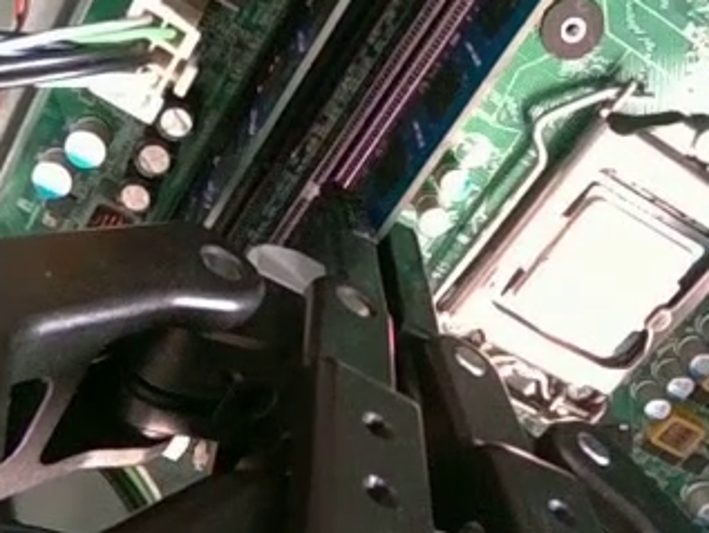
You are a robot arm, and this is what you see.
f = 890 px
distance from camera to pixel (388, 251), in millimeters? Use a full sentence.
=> In camera coordinates, pixel (388, 251) has a depth of 159 millimeters.
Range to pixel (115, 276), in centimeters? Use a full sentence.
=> Pixel (115, 276) appears at a camera distance of 10.2 centimeters.
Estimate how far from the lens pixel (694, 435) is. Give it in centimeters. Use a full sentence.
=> Looking through the camera, pixel (694, 435) is about 21.7 centimeters away.
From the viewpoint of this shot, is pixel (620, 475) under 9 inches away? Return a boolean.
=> True
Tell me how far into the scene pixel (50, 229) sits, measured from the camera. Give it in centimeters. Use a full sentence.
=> The z-distance from the camera to pixel (50, 229) is 18.5 centimeters.
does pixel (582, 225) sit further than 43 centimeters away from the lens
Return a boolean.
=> False
